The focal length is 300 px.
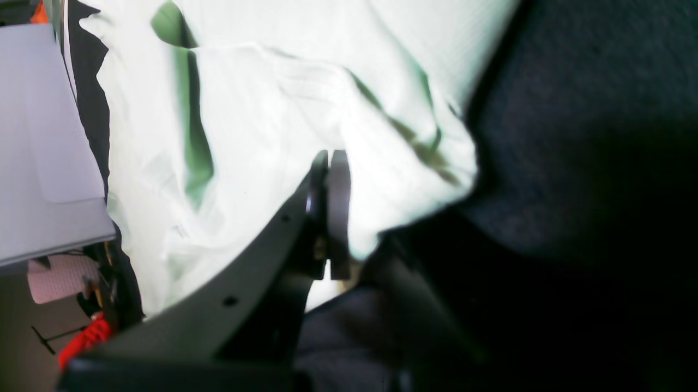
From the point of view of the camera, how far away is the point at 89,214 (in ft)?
2.072

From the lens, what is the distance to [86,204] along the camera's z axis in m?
0.634

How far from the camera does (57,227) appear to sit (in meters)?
0.599
